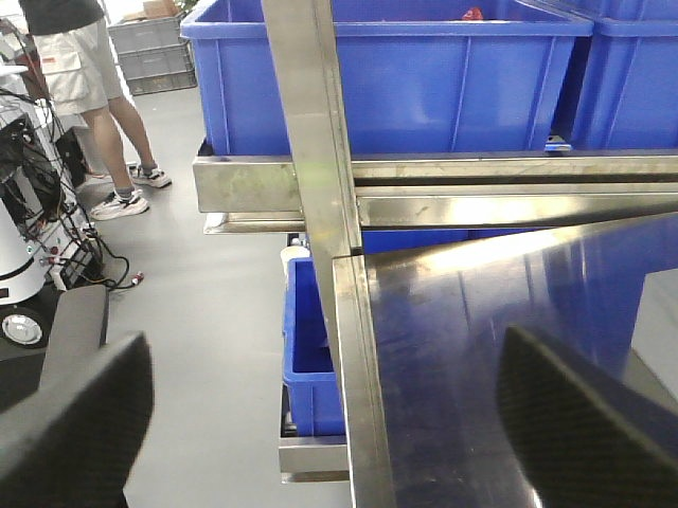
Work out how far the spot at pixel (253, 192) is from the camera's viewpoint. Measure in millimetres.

636 millimetres

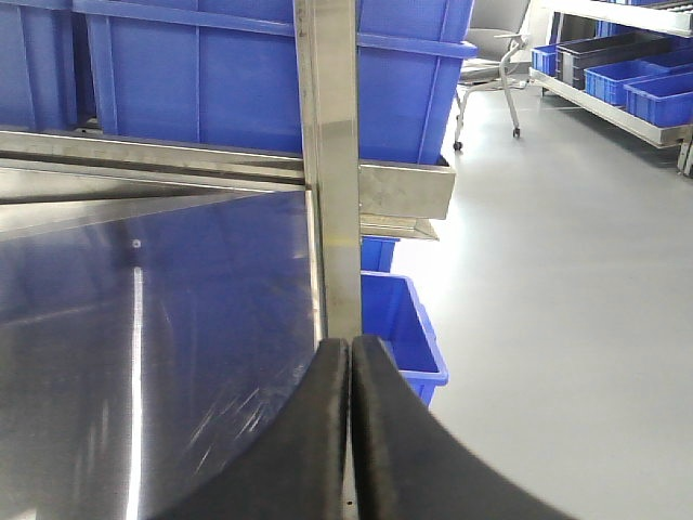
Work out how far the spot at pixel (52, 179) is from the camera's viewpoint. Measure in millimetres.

625 millimetres

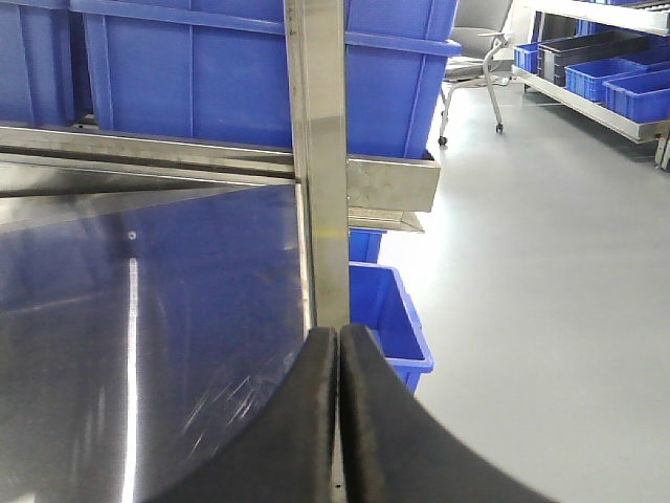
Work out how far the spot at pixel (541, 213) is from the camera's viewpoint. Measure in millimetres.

2299 millimetres

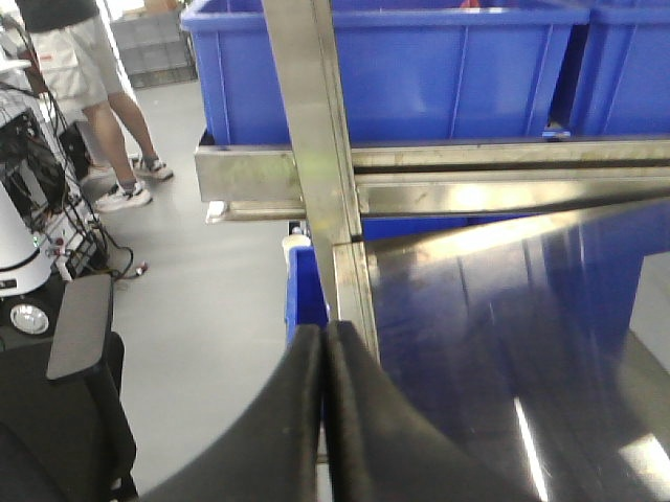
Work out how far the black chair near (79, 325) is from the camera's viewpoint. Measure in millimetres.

782 millimetres

